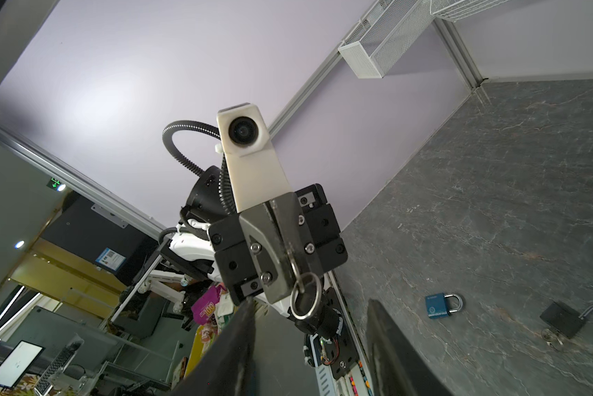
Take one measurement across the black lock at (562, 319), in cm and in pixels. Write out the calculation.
Actual size: about 3.7 cm
Edge pixels: (554, 329), (571, 308)
Apparent size = sqrt((571 - 554)^2 + (329 - 308)^2) = 27 px
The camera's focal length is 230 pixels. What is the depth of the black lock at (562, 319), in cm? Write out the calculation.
Distance from the camera = focal length * actual size / apparent size = 230 * 3.7 / 27 = 31.5 cm
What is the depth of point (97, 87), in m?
0.60
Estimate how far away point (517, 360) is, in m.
0.32
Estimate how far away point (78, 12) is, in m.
0.55
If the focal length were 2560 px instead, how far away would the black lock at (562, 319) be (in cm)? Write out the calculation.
Distance from the camera = focal length * actual size / apparent size = 2560 * 3.7 / 27 = 350.8 cm
